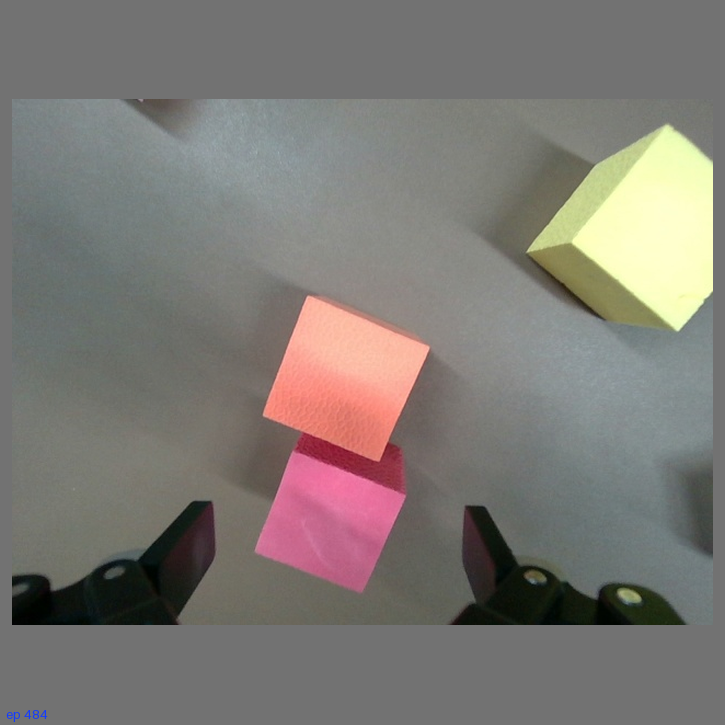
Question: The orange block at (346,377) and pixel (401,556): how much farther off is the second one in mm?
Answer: About 82 mm.

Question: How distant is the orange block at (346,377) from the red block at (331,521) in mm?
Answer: It's about 73 mm.

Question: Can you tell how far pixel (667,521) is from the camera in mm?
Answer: 266 mm or so.

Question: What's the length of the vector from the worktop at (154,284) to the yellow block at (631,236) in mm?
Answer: It comes to 249 mm.

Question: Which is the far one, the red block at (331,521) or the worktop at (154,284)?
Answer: The farther one is the worktop.

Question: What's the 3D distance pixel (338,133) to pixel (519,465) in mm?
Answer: 221 mm or so.

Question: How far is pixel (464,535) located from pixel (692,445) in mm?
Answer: It comes to 199 mm.

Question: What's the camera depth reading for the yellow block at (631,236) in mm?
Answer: Its depth is about 182 mm.

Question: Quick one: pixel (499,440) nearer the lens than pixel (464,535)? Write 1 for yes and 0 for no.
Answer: 0

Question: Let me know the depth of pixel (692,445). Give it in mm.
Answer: Depth: 257 mm.

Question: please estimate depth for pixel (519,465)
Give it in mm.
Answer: 262 mm or so.

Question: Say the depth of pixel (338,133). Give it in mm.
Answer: The camera is 232 mm from pixel (338,133).

